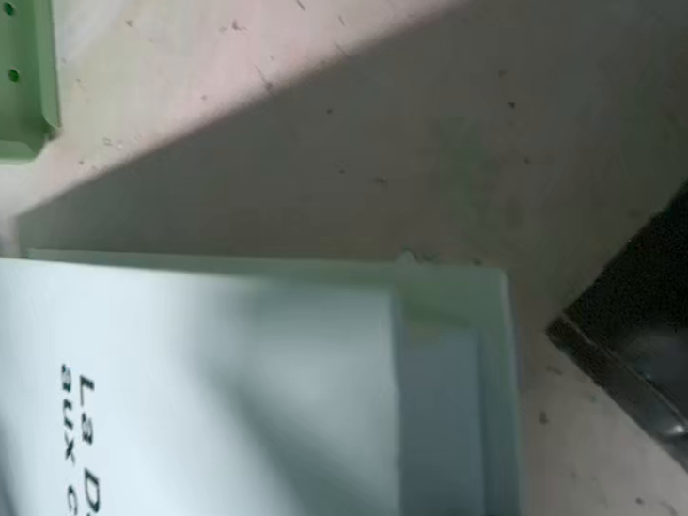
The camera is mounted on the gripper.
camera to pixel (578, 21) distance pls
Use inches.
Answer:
About 6.1 inches from the camera.
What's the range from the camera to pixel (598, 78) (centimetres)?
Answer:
Its depth is about 15.5 centimetres.
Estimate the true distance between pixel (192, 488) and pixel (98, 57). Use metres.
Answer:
0.204 metres or so.
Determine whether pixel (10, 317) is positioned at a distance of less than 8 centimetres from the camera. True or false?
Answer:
false
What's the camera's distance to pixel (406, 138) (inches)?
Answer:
Pixel (406, 138) sits about 7.2 inches away.
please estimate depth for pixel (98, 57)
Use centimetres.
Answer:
Looks like 25.8 centimetres.
